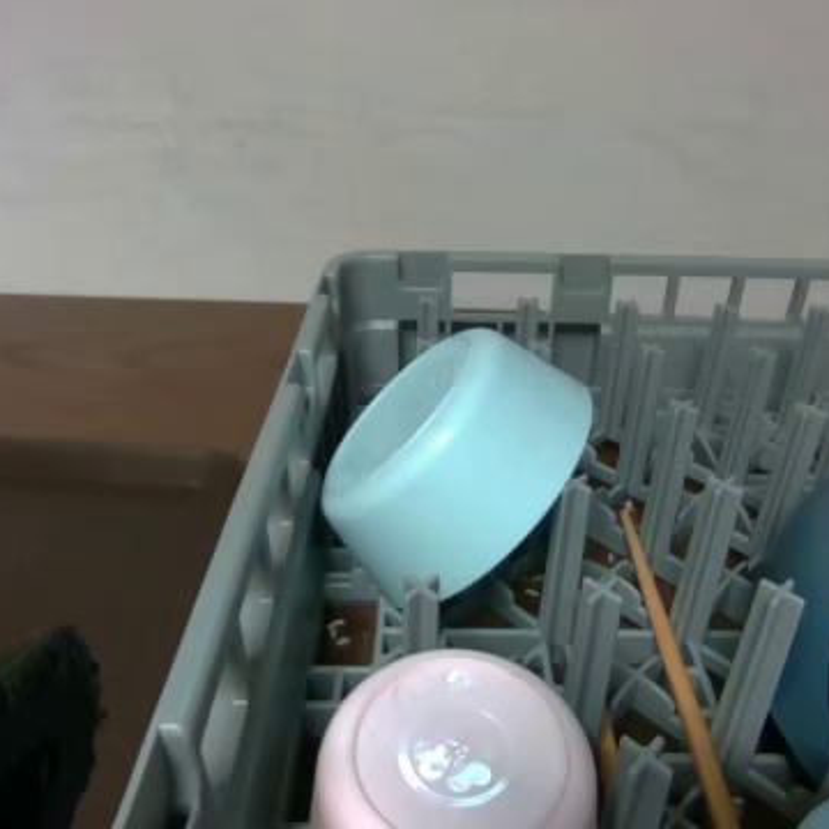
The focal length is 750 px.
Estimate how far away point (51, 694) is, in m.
0.08
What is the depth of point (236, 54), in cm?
52.9
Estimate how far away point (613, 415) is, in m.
0.44
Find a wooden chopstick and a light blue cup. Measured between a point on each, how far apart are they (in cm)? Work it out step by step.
Wooden chopstick: at (701, 747), depth ~ 24.8 cm
Light blue cup: at (461, 445), depth ~ 25.1 cm
Offset across the image ~ 12.9 cm
Depth offset = 25.1 - 24.8 = 0.3 cm
Total distance = sqrt(offset across the image**2 + depth offset**2) = sqrt(12.9**2 + 0.3**2) = 12.9 cm
